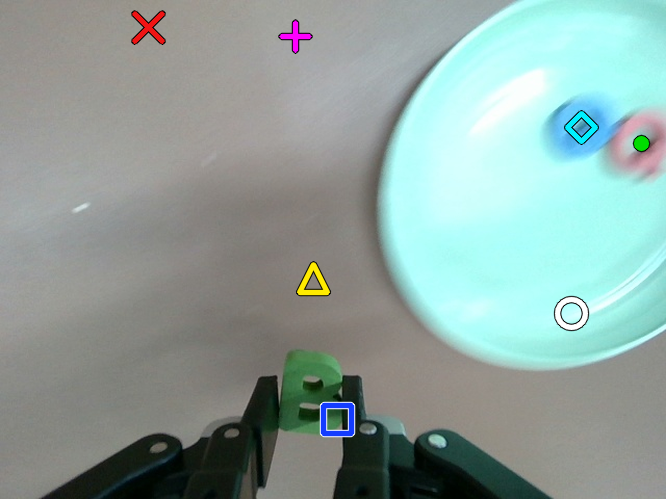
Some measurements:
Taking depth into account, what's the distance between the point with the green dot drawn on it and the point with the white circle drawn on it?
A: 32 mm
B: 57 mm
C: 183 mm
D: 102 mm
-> D
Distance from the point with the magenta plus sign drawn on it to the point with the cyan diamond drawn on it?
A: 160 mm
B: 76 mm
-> A
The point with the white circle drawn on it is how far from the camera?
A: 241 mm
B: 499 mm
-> A
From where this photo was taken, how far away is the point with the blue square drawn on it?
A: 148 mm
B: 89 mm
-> A
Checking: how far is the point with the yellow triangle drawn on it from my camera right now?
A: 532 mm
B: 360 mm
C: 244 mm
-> C
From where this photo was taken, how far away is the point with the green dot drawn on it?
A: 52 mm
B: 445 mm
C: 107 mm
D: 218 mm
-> D
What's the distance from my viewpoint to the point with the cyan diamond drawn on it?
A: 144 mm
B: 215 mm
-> B
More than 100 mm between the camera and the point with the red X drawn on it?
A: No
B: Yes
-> B
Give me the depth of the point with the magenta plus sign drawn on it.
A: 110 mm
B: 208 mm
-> B
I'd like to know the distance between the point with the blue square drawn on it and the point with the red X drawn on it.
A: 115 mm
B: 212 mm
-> B
